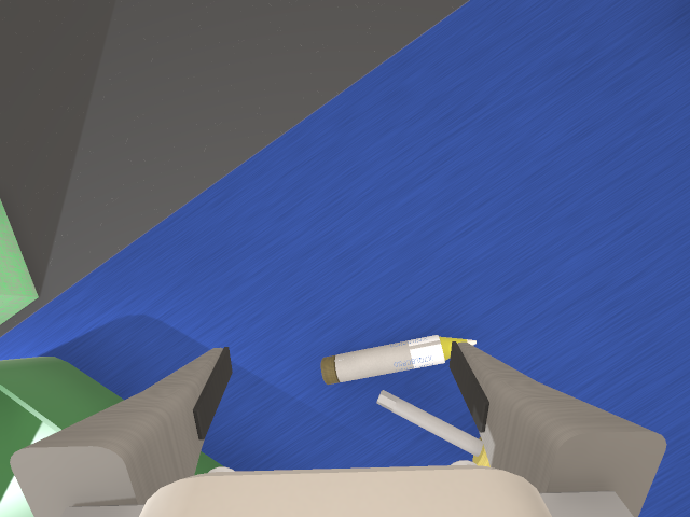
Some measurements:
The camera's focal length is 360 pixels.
[request] Let me know the depth of the marker at 388,359. I need it in millimetres. Digits only.
[reply] 210
[request] Let me know the depth of the surface at 534,336. I need it in millimetres. Digits only.
[reply] 213
[request] Let me know the depth of the surface at 638,407. I need it in millimetres. Digits only.
[reply] 197
[request] Let me know the depth of the surface at 254,112. I need it in millimetres. Digits only.
[reply] 1339
[request] Let me know the depth of the surface at 92,43. I need it in millimetres. Digits only.
[reply] 1555
[request] Let me know the depth of the surface at 569,352. I need it in millimetres. Digits only.
[reply] 208
[request] Could you estimate how far the surface at 300,269 is from the camera in millimetres? Digits only.
[reply] 247
[request] Let me check the distance from the surface at 300,269 to the marker at 388,359. I need it in millimetres. Digits only.
[reply] 85
